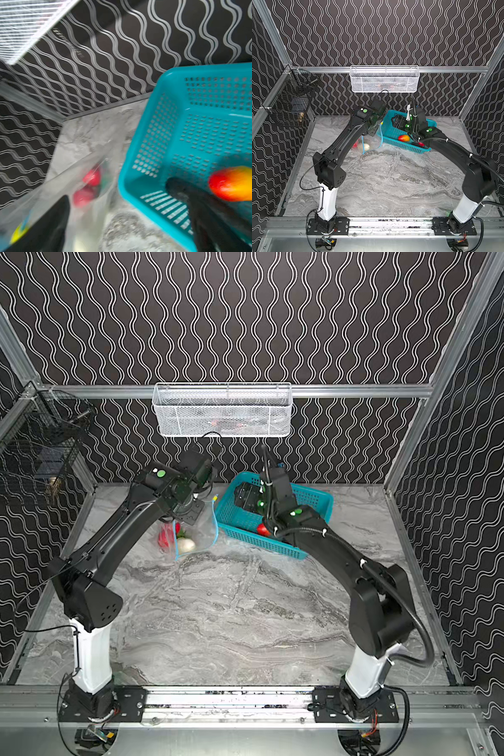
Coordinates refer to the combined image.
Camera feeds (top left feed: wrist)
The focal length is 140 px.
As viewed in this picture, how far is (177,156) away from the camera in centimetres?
32.3

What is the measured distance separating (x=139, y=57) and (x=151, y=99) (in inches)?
5.75

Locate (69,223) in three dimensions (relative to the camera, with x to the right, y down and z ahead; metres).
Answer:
(-0.120, 0.194, 0.307)

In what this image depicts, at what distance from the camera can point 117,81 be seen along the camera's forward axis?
47.3cm

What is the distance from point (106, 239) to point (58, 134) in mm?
547

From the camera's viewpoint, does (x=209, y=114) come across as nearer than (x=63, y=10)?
No

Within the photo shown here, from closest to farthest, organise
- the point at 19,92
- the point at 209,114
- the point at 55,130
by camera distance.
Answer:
the point at 209,114, the point at 19,92, the point at 55,130

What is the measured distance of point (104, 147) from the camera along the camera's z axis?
474 mm

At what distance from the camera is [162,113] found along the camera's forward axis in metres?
0.31

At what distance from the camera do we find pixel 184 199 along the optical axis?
25.7 centimetres

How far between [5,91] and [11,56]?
1.428 feet

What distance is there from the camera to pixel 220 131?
0.29 meters

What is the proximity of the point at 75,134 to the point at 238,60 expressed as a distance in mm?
588

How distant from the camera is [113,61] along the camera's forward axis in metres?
0.41

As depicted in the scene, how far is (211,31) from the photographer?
29.1cm

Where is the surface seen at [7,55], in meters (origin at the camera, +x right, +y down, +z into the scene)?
(-0.205, -0.116, 0.246)

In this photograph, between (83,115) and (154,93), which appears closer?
(154,93)
